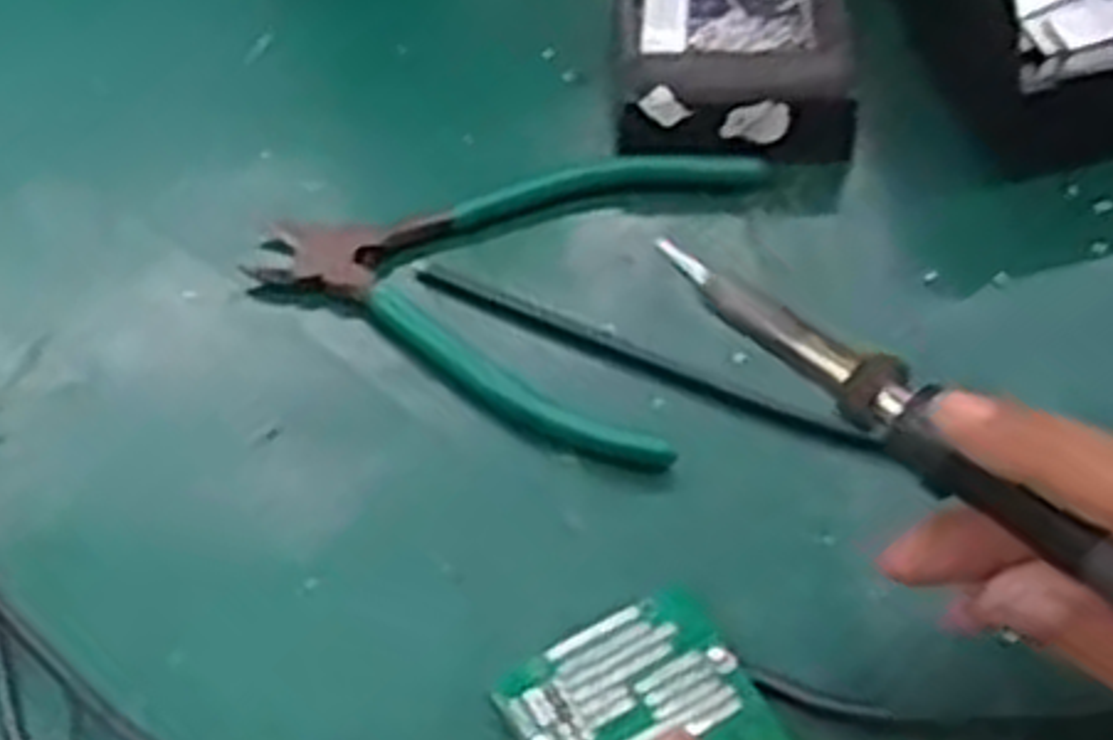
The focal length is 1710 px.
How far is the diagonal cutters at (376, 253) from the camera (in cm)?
54.5
